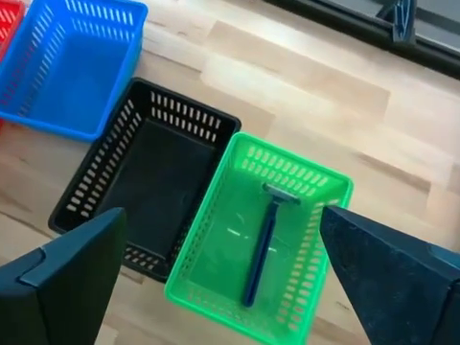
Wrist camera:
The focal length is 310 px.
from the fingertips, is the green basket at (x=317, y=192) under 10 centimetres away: No.
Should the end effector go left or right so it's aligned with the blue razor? Right.
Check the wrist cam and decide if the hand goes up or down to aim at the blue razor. Down.
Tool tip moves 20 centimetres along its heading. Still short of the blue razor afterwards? No.
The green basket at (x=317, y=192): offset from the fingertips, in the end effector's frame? Right by 10.1 centimetres, then down by 6.9 centimetres, then forward by 18.0 centimetres.
